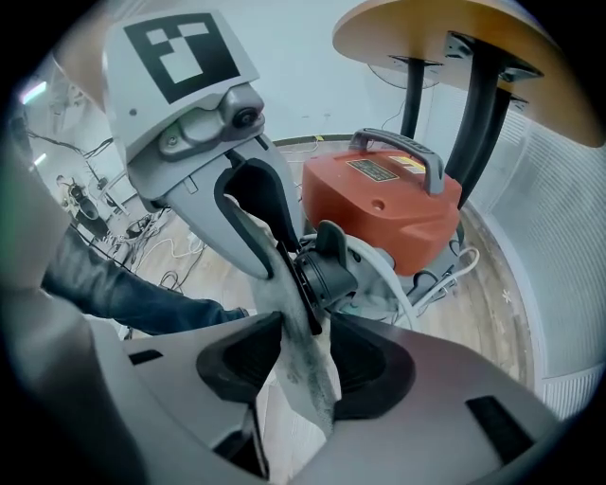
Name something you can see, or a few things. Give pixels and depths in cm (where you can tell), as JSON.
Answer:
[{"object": "black inlet", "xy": [326, 269], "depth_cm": 12.8}, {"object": "pale hose", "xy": [383, 275], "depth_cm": 10.9}, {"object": "round table", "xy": [427, 33]}]

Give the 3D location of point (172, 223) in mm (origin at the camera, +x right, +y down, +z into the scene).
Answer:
(-1073, -165, 902)

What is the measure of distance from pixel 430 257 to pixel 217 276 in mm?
736

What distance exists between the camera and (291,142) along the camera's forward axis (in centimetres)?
161.8

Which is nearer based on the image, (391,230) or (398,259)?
(391,230)

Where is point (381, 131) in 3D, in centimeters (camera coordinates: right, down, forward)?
(9.9, -14.7, 14.5)

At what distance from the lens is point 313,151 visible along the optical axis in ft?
4.560

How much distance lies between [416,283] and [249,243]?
0.185 m

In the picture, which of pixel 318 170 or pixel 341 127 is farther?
pixel 341 127

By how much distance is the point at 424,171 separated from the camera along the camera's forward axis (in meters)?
0.158

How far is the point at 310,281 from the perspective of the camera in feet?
0.410

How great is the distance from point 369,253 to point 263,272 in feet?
0.304

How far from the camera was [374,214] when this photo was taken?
0.355 ft

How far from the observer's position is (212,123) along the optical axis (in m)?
0.061

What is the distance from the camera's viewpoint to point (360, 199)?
11.8 cm

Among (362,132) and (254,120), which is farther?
(362,132)

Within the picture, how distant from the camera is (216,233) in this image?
0.086 meters

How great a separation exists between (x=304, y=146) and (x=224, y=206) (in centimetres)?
183.8
